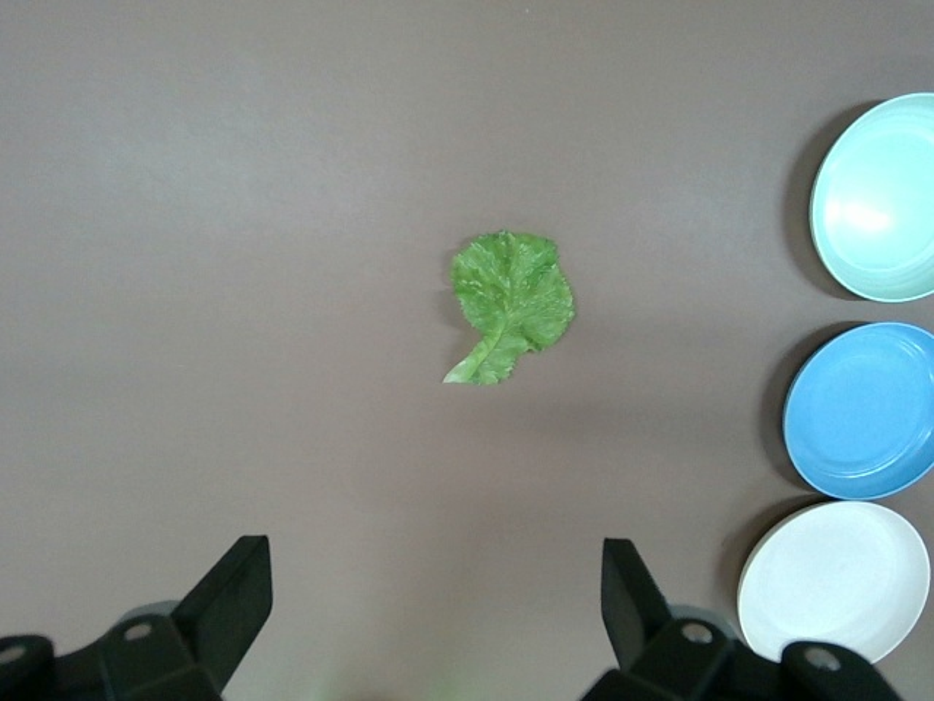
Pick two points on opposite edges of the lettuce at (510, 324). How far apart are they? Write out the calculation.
Physical span ≈ 14.1 cm
Edges: (509, 375), (513, 232)
Span in pixels = √((513 − 509)² + (375 − 232)²) = 143 px
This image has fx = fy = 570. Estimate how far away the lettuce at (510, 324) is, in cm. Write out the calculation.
Distance from the camera = focal length × physical span ÷ span in pixels = 570 × 14.1 ÷ 143 = 56.2 cm
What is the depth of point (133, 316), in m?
0.539
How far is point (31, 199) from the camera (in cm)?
51.1
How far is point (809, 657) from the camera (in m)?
0.096
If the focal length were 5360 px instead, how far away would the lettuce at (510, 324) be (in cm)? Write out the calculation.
Distance from the camera = focal length × physical span ÷ span in pixels = 5360 × 14.1 ÷ 143 = 528.5 cm
